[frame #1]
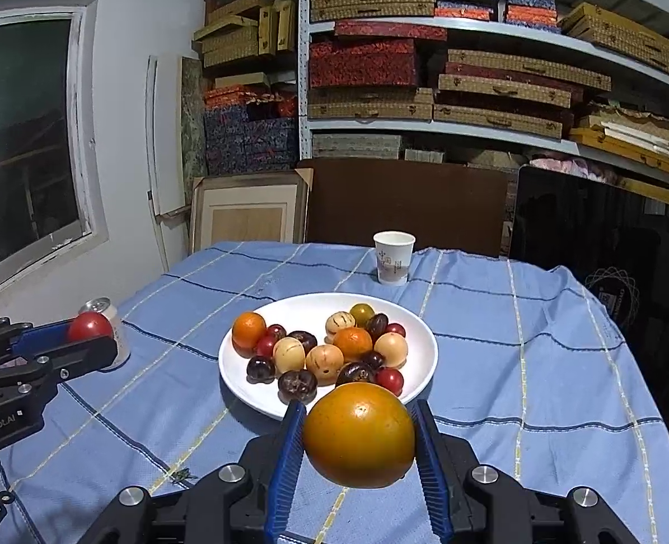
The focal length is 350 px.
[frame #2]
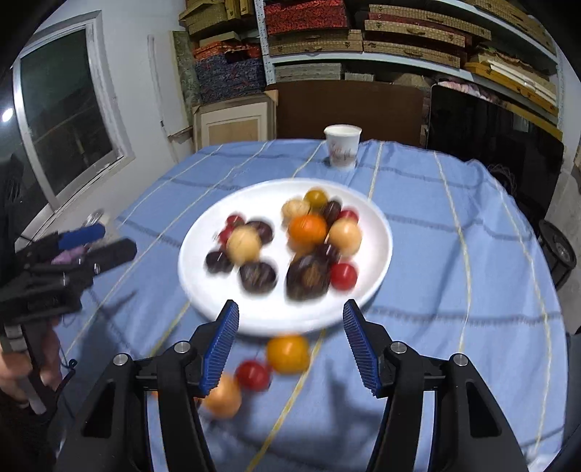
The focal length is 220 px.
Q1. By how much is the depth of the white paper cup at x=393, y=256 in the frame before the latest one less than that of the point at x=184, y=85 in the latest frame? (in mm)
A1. 560

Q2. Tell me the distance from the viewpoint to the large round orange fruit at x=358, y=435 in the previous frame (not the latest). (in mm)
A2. 94

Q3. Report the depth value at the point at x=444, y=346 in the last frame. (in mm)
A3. 166

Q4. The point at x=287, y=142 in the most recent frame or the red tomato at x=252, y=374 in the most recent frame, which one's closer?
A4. red tomato at x=252, y=374 in the most recent frame

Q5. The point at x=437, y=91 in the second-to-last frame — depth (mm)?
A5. 1229

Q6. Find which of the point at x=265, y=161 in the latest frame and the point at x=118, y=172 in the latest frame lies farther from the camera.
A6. point at x=118, y=172 in the latest frame

